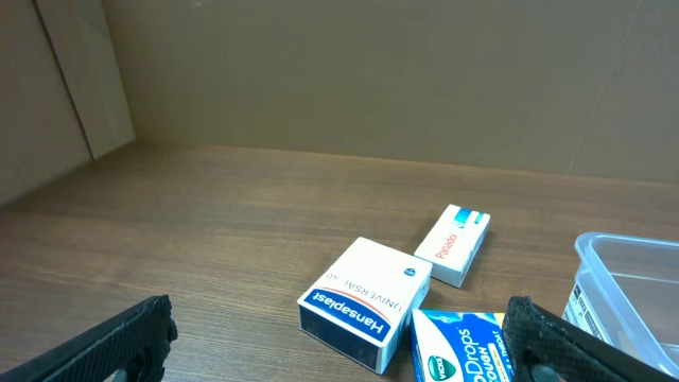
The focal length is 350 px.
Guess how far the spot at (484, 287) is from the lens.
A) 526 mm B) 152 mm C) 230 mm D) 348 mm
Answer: D
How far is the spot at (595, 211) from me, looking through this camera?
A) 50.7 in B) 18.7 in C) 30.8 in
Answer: B
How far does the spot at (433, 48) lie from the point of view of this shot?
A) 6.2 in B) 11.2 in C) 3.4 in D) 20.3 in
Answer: D
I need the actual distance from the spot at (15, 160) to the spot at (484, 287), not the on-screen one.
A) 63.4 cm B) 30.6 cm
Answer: A
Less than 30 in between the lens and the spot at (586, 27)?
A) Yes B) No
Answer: A
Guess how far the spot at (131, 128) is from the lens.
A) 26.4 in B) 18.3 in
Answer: A
